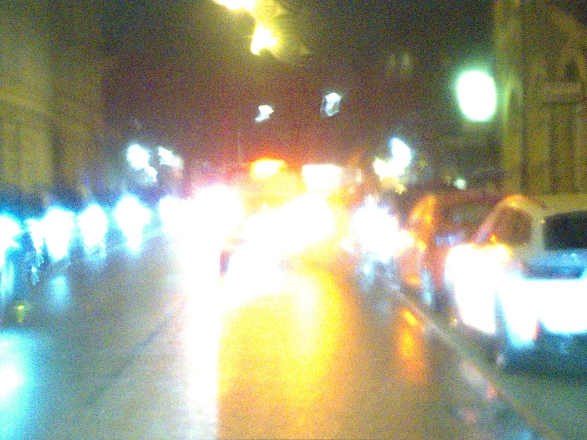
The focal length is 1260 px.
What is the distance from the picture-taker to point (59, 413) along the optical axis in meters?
8.82

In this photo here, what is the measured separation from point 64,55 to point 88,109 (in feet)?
22.9

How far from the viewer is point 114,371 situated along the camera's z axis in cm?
1094

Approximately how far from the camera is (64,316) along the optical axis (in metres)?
15.5

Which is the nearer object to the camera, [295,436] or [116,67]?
[295,436]

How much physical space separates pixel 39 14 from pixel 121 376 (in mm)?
37105

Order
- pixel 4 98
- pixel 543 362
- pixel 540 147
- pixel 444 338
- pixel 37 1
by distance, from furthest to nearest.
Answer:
pixel 37 1 > pixel 4 98 > pixel 540 147 > pixel 444 338 > pixel 543 362

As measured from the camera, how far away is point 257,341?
13.3m

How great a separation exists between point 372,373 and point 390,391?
0.75 m

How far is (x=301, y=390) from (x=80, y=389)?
179 centimetres

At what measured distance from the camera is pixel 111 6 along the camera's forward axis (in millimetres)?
64455

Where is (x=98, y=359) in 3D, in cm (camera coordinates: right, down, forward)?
(-180, 128, 1164)

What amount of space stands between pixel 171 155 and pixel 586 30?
147 feet

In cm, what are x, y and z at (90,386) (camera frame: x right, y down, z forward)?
(-165, 135, 1027)

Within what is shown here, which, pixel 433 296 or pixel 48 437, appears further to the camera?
pixel 433 296

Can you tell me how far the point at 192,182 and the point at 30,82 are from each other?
109ft

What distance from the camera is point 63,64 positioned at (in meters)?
51.8

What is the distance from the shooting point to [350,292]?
61.1 feet

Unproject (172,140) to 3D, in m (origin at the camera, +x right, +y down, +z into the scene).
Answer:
(-7.51, -4.93, 78.31)

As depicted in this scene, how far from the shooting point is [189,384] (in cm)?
1021

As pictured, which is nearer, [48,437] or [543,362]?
[48,437]

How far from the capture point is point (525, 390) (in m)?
10.0

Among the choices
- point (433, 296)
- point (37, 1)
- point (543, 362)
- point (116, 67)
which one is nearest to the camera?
point (543, 362)
